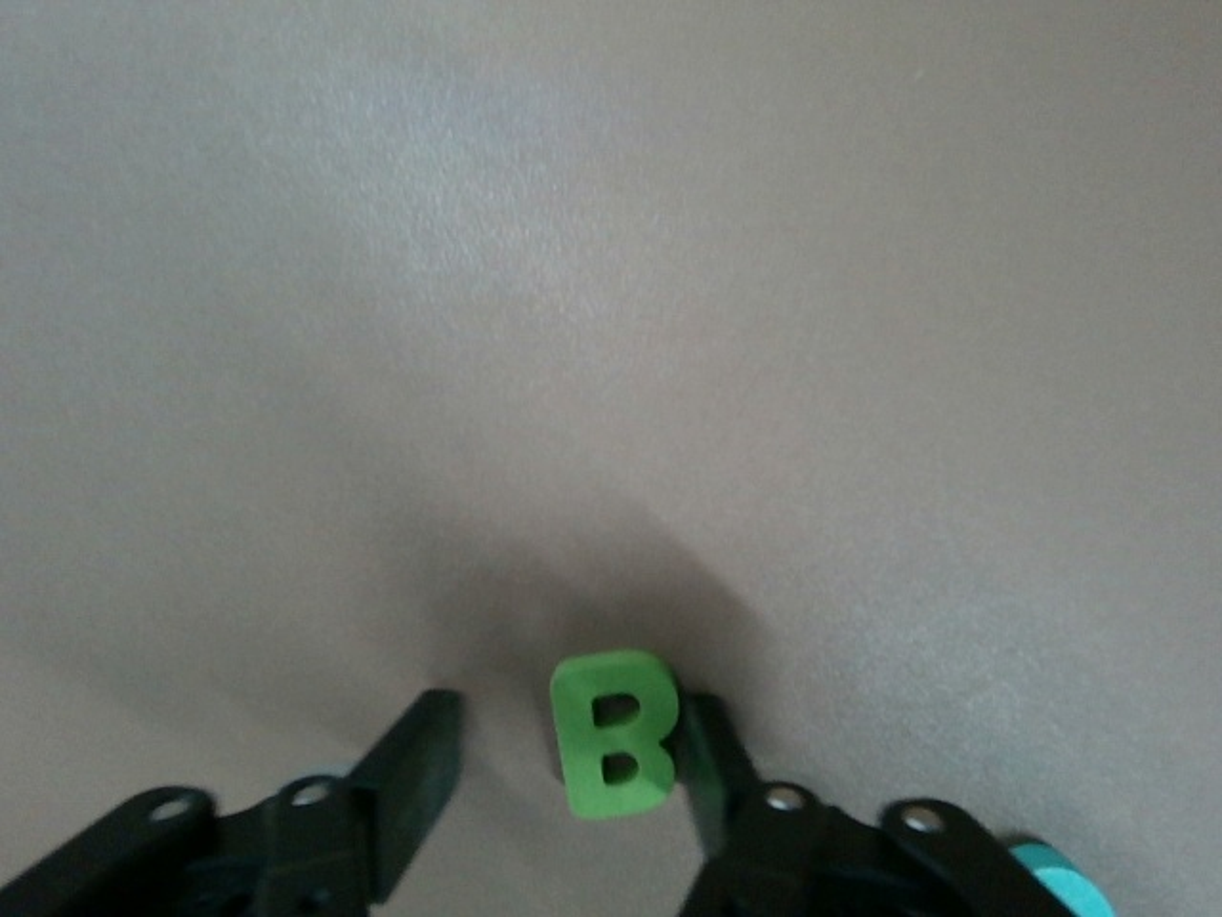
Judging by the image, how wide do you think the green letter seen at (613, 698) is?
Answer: Roughly 2.3 centimeters.
